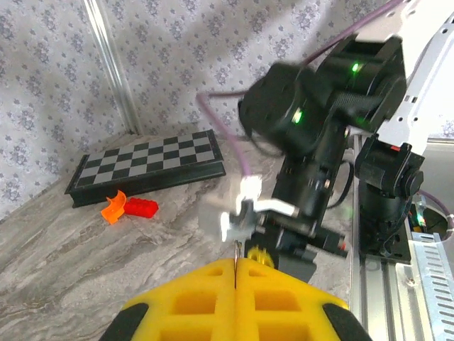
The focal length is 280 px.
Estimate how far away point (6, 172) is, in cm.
63.6
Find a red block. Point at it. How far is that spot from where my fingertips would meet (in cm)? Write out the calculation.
Where the fingertips would meet: at (234, 275), depth ≈ 9.3 cm
Red block: at (140, 207), depth ≈ 56.5 cm
Forward = object depth − fingertip depth = 56.5 − 9.3 = 47.2 cm
Right of the fingertips ≈ -18.4 cm
Down from the fingertips ≈ 4.0 cm
Total distance = √(forward² + right² + down²) = √(47.2² + (-18.4)² + 4.0²) = 50.8 cm
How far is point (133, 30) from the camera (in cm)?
80.7
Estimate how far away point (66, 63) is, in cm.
75.2
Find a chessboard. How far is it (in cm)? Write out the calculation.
Pixel: (154, 165)
Edges: (69, 183), (220, 151)
Apparent size = √((220 − 69)² + (183 − 151)²) = 154 px
Actual size ≈ 35.4 cm
Depth = focal length × actual size / apparent size = 280 × 35.4 / 154 = 64.4 cm
